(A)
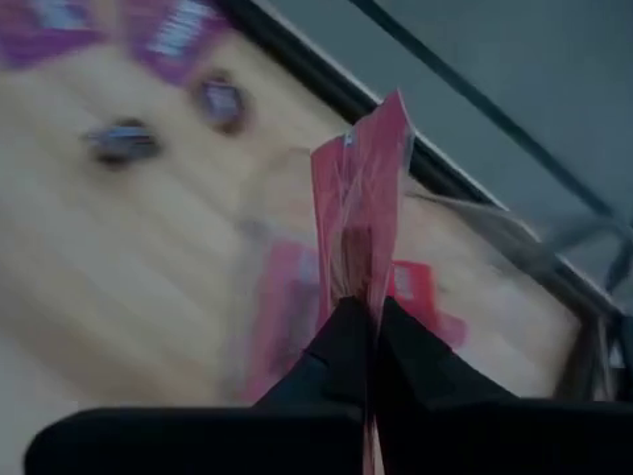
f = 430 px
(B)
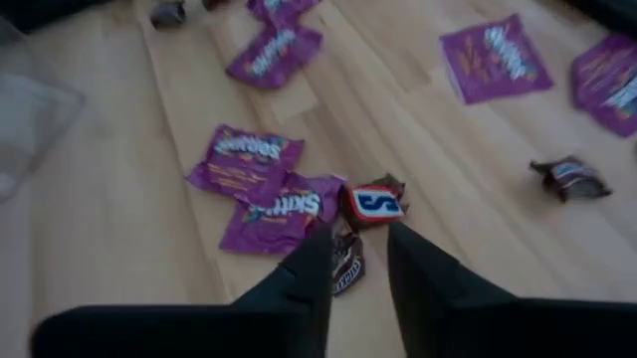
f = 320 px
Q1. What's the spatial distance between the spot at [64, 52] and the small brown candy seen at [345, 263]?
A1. roughly 42.6cm

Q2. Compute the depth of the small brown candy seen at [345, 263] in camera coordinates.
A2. roughly 20.0cm

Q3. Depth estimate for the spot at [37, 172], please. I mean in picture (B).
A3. roughly 30.3cm

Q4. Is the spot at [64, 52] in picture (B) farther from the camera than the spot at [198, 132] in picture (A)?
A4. yes

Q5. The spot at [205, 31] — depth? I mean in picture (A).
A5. roughly 33.2cm

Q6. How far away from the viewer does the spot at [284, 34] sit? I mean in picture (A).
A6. roughly 34.4cm

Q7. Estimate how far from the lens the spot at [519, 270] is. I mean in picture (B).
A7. roughly 20.4cm

